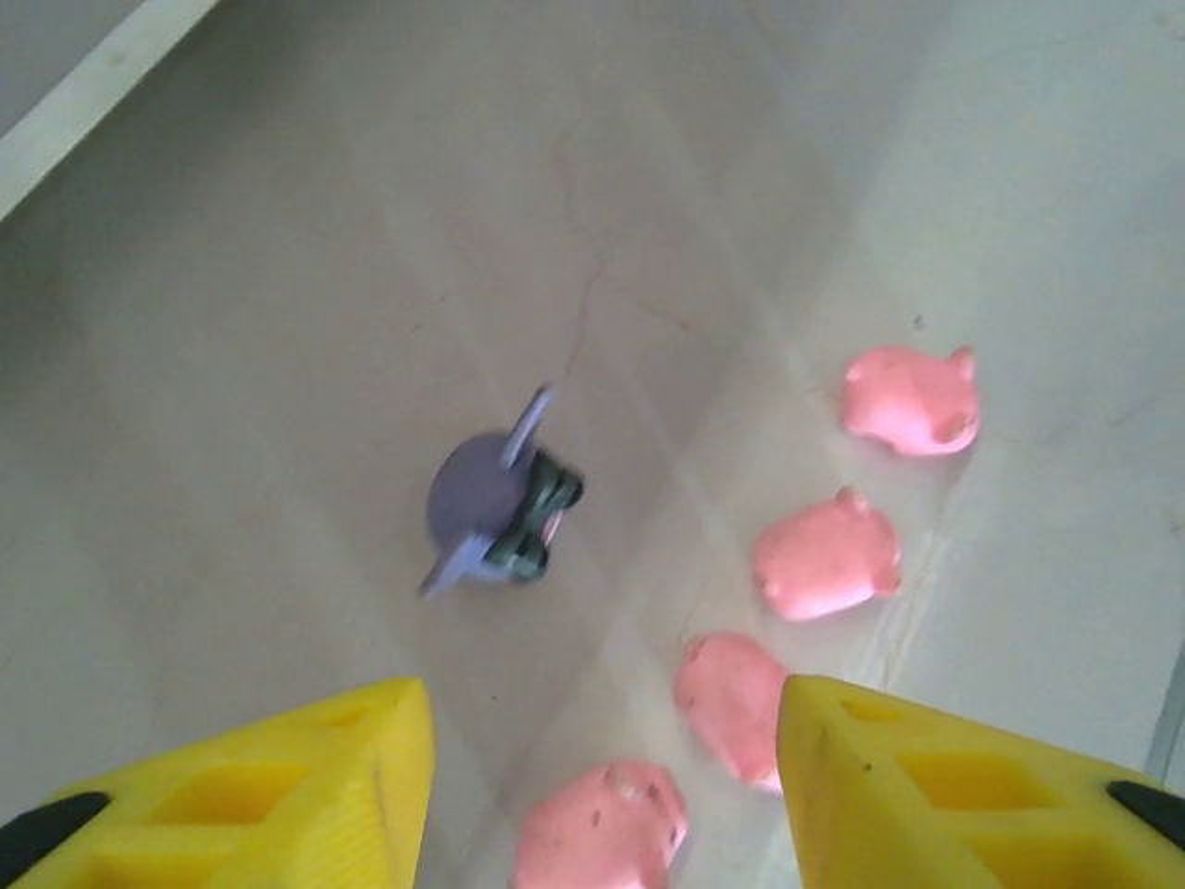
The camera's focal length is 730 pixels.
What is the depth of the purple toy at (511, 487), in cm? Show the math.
Actual size ≈ 3.7 cm
Endpoints: (429, 499), (579, 479)
Apparent size = sqrt((579 - 429)^2 + (499 - 479)^2) = 151 px
Depth = focal length * actual size / apparent size = 730 * 3.7 / 151 = 17.9 cm
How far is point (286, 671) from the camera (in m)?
0.201
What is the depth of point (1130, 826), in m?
0.057
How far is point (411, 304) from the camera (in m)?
0.236
